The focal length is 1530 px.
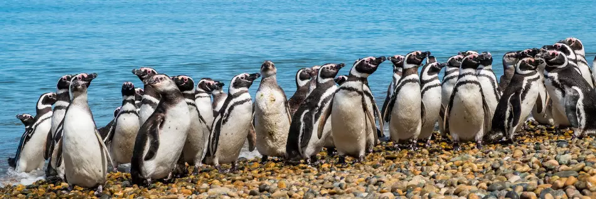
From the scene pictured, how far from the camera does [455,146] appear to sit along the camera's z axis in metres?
17.3

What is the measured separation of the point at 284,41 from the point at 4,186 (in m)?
43.5

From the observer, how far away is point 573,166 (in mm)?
10922

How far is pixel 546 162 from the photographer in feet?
38.3

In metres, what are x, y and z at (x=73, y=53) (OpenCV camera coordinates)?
(-7.72, -1.59, 52.44)

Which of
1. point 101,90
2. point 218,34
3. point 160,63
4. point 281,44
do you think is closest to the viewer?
point 101,90

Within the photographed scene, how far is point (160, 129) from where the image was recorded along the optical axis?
1380cm

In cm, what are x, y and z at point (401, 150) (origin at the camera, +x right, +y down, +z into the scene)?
(119, 58, 1758)

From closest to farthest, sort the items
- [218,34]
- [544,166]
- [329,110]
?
[544,166], [329,110], [218,34]

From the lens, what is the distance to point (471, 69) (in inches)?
675

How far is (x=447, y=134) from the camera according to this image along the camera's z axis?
64.5 ft

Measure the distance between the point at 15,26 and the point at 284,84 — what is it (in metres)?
45.9

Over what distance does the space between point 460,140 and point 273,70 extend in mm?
2535

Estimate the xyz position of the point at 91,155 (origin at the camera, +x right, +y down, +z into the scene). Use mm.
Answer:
(-1883, 514, 13914)

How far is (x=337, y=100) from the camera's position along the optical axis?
1570 centimetres

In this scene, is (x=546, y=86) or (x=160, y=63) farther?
(x=160, y=63)

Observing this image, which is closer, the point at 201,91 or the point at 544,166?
the point at 544,166

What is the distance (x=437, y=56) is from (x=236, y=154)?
33178mm

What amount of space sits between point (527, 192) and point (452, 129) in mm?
8120

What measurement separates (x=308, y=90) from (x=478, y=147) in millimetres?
2575

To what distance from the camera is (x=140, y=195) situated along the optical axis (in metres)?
13.4

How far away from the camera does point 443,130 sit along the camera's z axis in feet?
62.0
